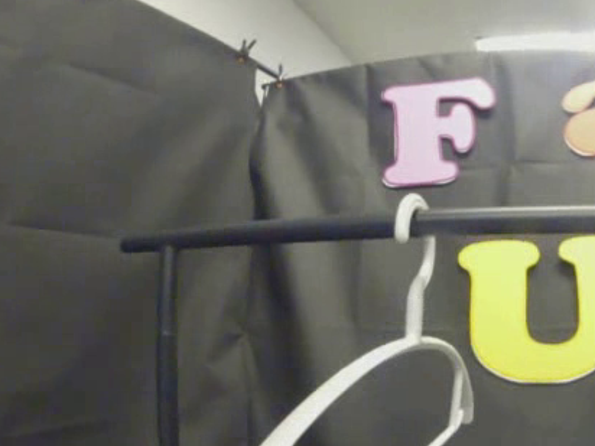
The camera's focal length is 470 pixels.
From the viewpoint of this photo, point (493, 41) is 2462 mm away.
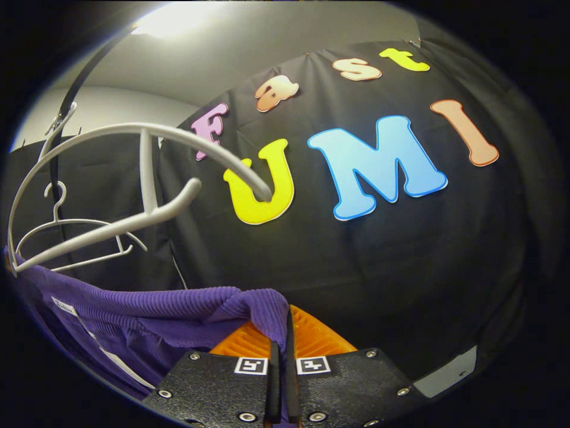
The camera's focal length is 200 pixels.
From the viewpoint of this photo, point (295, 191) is 590 mm away.
